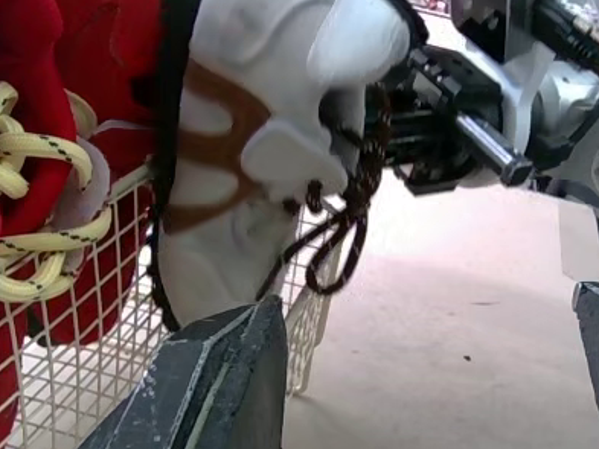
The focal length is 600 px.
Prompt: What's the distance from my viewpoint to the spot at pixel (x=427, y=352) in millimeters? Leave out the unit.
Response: 383

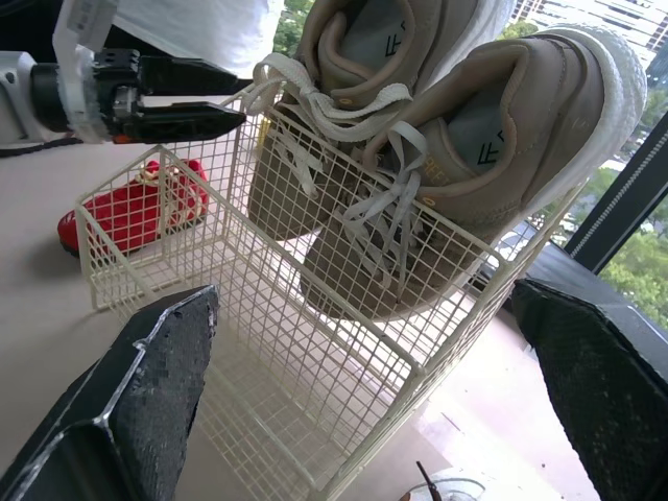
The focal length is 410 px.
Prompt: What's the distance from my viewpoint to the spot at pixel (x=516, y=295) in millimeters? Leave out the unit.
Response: 98

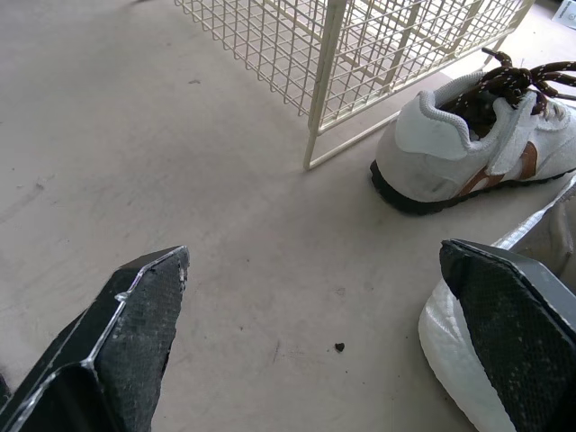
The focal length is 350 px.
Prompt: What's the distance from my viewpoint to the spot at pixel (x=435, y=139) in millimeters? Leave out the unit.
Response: 185

